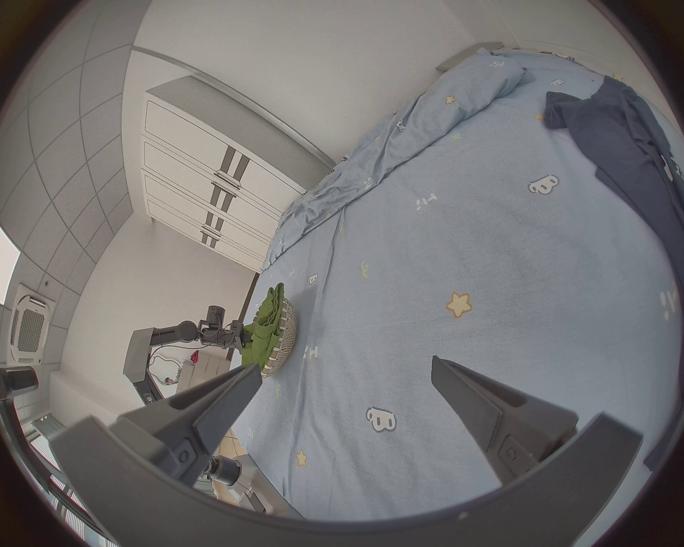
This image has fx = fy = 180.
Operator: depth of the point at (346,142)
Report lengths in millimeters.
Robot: Looks like 1370 mm.
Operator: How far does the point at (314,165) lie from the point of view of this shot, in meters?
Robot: 1.443 m or so.
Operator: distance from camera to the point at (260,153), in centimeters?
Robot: Somewhere near 107.8 cm.
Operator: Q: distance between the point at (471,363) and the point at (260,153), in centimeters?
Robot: Around 148.3 cm, point to point.
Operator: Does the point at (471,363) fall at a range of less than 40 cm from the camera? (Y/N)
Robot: Y
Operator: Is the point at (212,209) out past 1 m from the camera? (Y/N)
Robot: Y
